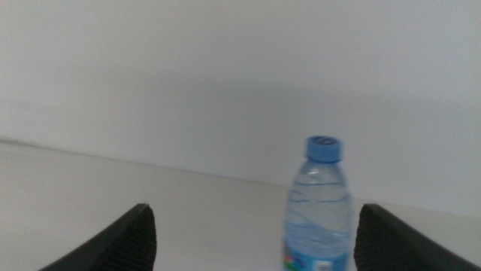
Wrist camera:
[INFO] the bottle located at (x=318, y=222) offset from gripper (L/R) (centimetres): 7 right
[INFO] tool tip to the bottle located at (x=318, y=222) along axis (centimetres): 17
